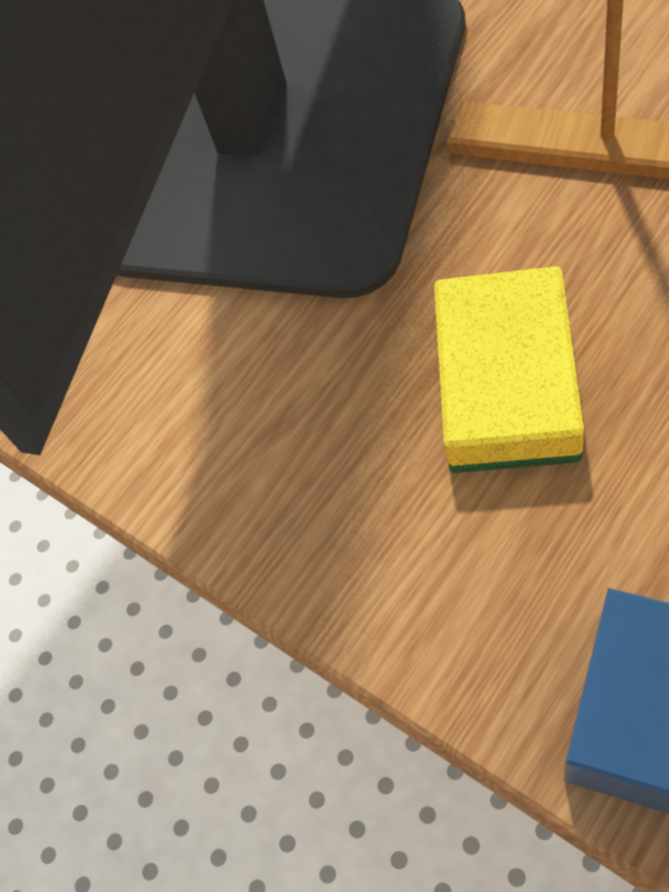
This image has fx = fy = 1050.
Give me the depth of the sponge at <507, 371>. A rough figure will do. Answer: About 453 millimeters.
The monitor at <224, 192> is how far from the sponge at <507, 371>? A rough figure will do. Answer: Close to 200 millimeters.
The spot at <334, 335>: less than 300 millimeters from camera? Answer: no
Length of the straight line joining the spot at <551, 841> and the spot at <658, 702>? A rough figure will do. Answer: My estimate is 717 millimeters.
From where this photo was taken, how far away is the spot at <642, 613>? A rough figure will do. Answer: 384 millimeters.
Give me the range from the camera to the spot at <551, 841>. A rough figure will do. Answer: Estimated at 1014 millimeters.
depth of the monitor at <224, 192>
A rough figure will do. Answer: 559 millimeters from the camera.
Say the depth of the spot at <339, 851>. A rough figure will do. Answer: Around 1045 millimeters.
